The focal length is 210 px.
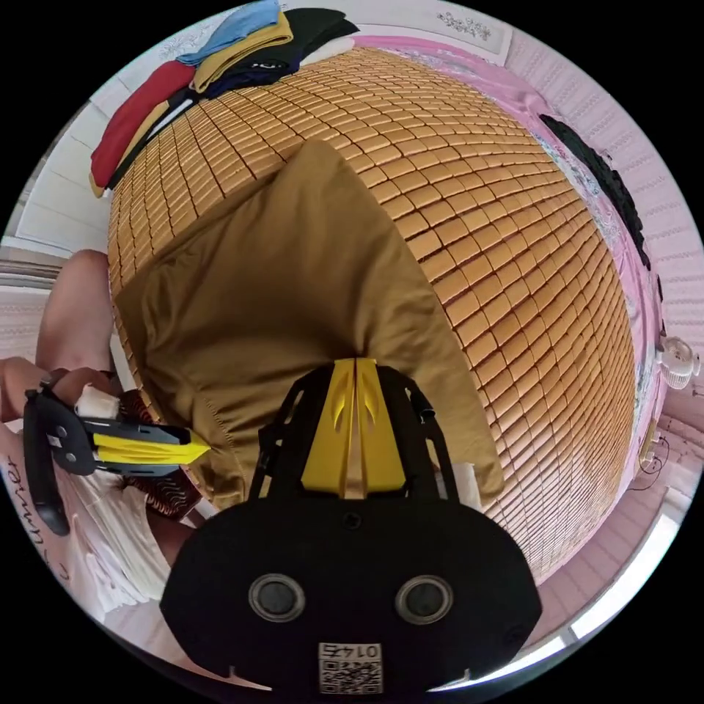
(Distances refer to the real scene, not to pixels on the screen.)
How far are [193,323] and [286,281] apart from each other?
92 millimetres

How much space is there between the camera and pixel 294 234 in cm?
13.9

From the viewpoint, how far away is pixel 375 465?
2.49 inches

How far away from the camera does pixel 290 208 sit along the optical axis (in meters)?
0.14

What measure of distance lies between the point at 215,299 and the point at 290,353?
0.08 meters

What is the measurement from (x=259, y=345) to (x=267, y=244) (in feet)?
0.26

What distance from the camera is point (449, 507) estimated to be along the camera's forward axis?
45 millimetres

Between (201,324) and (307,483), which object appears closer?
(307,483)

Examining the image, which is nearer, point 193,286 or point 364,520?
point 364,520

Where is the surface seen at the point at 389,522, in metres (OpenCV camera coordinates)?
(0.010, 0.042, 0.043)

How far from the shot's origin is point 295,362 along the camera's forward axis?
0.496 ft

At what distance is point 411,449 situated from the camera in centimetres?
6.7

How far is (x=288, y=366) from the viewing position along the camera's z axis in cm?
15.2

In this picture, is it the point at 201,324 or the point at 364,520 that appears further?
the point at 201,324

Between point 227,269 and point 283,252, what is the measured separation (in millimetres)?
50

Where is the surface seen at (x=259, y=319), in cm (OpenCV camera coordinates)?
(-7.2, -3.1, 14.7)

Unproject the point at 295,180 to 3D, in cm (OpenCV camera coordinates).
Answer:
(-4.7, -14.9, 12.9)

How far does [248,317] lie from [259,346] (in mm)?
25

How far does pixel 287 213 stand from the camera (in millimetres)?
135

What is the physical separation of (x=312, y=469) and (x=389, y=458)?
0.086 feet

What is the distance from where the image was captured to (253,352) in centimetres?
15.0
